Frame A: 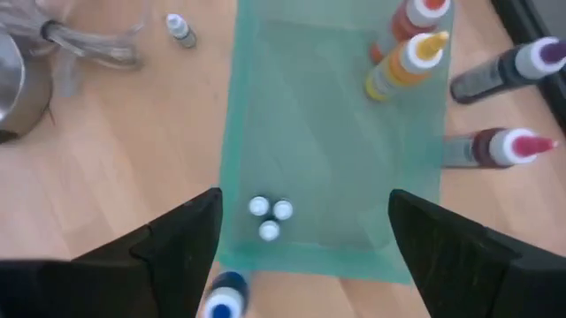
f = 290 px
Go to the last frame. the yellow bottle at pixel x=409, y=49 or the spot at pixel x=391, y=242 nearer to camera The yellow bottle at pixel x=409, y=49
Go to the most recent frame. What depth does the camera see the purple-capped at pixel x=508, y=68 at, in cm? 23.7 cm
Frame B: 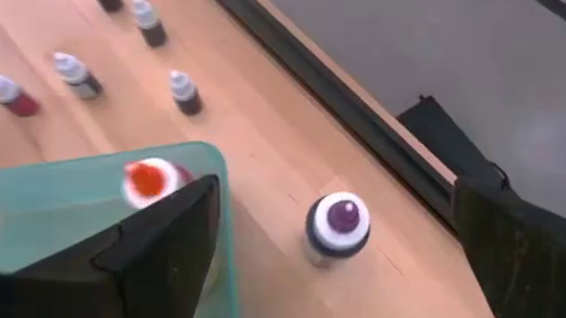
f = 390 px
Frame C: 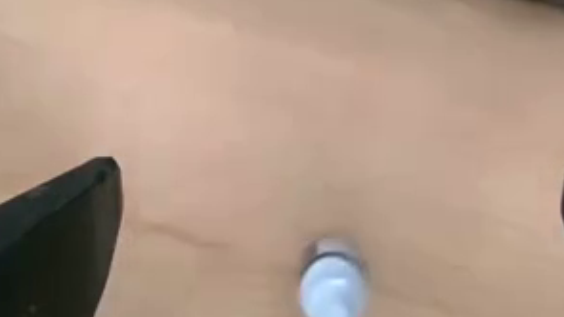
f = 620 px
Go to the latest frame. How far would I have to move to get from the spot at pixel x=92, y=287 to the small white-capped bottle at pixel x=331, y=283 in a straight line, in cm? 6.9 cm
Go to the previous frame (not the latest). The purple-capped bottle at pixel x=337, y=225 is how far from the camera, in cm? 18.8 cm
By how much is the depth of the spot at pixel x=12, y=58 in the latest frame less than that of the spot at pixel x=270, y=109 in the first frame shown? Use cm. 11.1 cm
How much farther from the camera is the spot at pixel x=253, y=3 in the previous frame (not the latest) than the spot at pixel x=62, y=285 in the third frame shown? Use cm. 27.2 cm
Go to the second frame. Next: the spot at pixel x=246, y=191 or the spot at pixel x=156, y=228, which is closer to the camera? The spot at pixel x=156, y=228
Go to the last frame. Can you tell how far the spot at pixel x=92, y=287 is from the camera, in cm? 9.8 cm
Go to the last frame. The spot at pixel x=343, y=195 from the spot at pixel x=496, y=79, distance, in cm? 5.9 cm
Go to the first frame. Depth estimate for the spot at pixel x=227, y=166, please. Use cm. 30.7 cm
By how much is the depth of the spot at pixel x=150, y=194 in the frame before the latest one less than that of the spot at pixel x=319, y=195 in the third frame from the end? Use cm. 11.0 cm
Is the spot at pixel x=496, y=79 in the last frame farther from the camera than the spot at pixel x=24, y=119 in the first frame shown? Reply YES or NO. NO
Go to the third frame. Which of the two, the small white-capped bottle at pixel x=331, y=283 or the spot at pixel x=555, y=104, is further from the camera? The spot at pixel x=555, y=104
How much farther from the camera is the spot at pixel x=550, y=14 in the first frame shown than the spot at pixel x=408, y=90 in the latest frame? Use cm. 11.7 cm
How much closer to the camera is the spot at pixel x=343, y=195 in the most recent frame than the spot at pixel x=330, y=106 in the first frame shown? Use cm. 11.5 cm
